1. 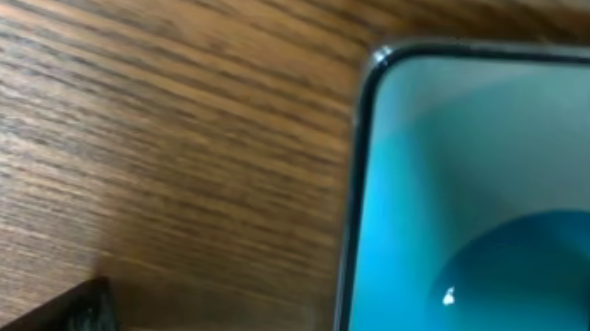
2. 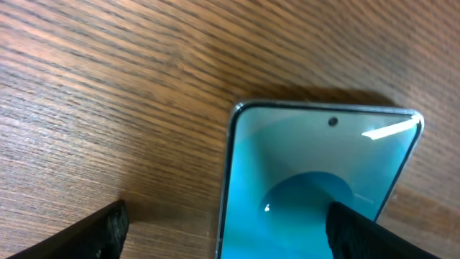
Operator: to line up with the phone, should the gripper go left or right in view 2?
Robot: right
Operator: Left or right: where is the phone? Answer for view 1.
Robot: right
